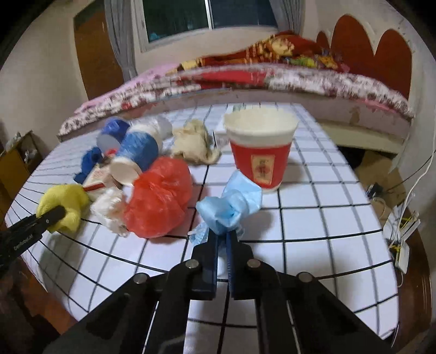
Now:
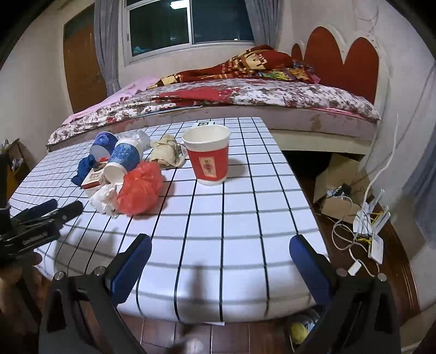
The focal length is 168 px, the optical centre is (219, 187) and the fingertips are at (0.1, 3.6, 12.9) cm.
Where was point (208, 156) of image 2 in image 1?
[266, 155]
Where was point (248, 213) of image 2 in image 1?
[317, 240]
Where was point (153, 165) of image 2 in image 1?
[178, 165]
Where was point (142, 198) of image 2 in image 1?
[161, 216]
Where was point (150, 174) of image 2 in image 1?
[174, 179]
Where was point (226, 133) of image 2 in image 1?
[289, 124]
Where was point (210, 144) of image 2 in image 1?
[268, 138]
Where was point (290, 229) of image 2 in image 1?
[365, 264]
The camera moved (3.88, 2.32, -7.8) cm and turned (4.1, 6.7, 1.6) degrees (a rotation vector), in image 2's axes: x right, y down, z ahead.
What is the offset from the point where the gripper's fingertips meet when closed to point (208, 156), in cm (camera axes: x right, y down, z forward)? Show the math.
In image 1: (266, 155)
Lens distortion: small
With the camera's turn undone = (266, 155) rotated by (-4.1, -6.7, -1.6) degrees = (244, 167)
Disparity in x = 244 - 208 = 36 px
Pixels from centre = 244 - 219 = 25 px
Depth = (focal length * move right - pixels from centre * move ahead) / disparity = (168 * 3.88 - 25 * (-7.8)) / 36 = (651.84 - (-195)) / 36 = 846.84 / 36 = 23.5 cm
Right of the camera = (x - centre x) * depth / focal length = (208 - 219) * 23.5 / 168 = -1.5 cm
Down from the camera = (y - centre y) * depth / focal length = (156 - 187) * 23.5 / 168 = -4.3 cm
Offset = (right, down, depth) - fingertips = (-1.5, -4.3, 23.5) - (0.1, 3.6, 12.9) = (-1.6, -7.9, 10.6) cm
If I closed now, would that point be between the fingertips? no
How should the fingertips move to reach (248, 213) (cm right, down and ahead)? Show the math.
In image 1: (317, 240)
Lens distortion: too large to triangulate
Estimated depth ≈ 21.5 cm
Right of the camera = (x - centre x) * depth / focal length = (248 - 219) * 21.5 / 168 = 3.7 cm
Down from the camera = (y - centre y) * depth / focal length = (213 - 187) * 21.5 / 168 = 3.3 cm
Offset = (right, down, depth) - fingertips = (3.7, 3.3, 21.5) - (0.1, 3.6, 12.9) = (3.6, -0.3, 8.6) cm
If I closed now, would that point be between the fingertips? no
